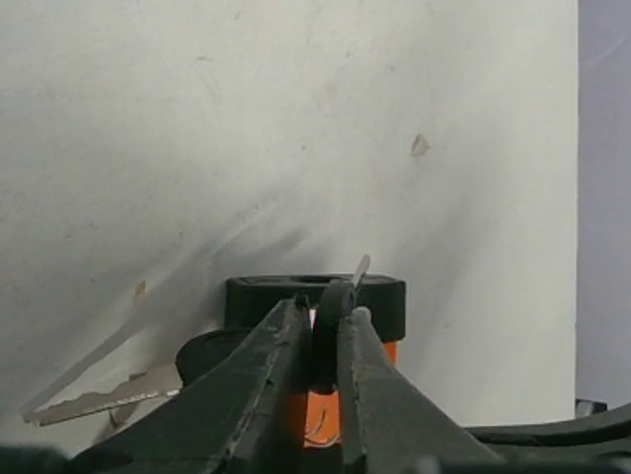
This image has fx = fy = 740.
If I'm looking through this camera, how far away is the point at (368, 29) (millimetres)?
Maybe 214 millimetres.
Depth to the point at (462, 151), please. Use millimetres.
Looks like 281 millimetres.
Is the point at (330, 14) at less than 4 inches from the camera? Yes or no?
no
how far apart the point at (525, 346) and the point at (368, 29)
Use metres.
The distance is about 0.231 metres.
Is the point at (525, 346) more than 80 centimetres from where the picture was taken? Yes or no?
no
